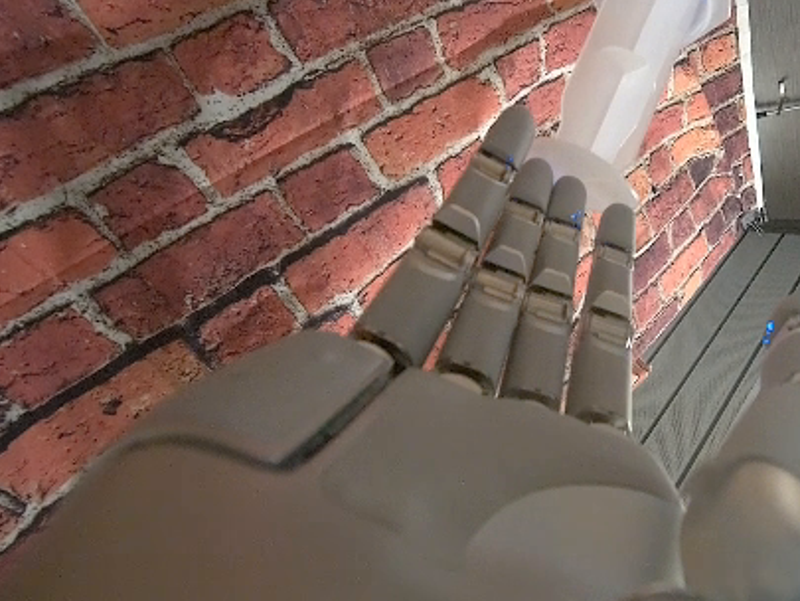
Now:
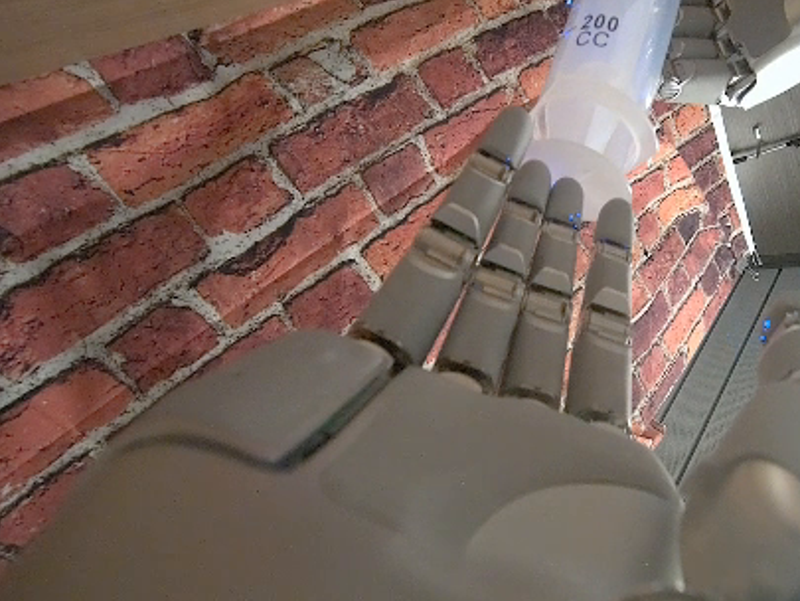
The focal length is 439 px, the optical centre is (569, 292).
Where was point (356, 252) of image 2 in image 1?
[356, 136]
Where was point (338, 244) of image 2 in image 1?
[338, 124]
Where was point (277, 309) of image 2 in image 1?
[270, 184]
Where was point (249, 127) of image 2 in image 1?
out of view
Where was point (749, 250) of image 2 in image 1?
[757, 205]
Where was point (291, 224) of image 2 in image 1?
[288, 94]
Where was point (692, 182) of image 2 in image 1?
[711, 123]
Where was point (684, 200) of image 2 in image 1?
[700, 141]
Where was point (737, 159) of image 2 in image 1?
[758, 112]
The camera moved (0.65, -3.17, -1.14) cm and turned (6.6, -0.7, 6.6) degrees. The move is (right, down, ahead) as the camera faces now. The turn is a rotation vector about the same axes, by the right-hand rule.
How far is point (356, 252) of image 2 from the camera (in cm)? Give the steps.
Same point in image 1: (356, 136)
Lens distortion: small, but non-square pixels can throw off triangulation
Depth ≈ 52.4 cm
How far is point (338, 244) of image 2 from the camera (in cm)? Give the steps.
Same point in image 1: (338, 124)
Lens distortion: small, but non-square pixels can throw off triangulation
Depth ≈ 51.3 cm
